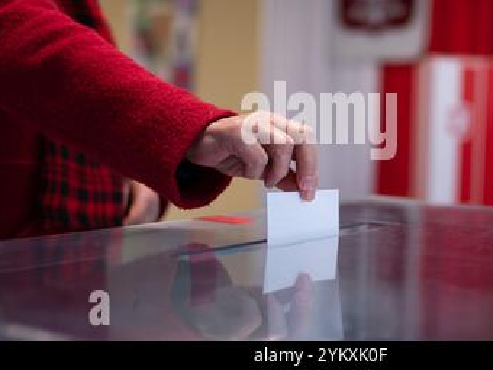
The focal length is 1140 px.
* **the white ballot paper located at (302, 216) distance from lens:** 1.678 metres
